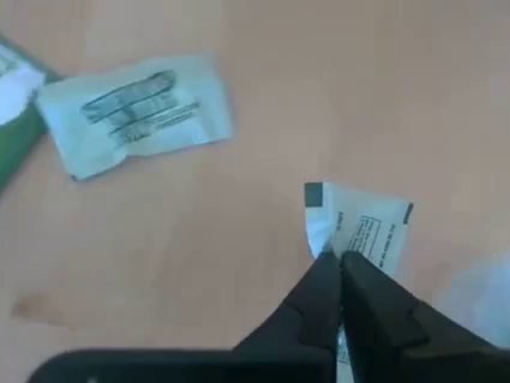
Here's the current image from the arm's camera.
Prompt: Could a parallel gripper set to 2 centimeters close around the small green-white packet located at (144, 109)? Answer in JSON.
Response: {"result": false}

Prompt: Sanity check: how long is the small green-white packet located at (144, 109) really? Report lengths in cm. Answer in JSON.
Response: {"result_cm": 6.0}

Prompt: depth of the small white packet located at (358, 220)
Report lengths in cm. Answer in JSON.
Response: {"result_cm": 10.8}

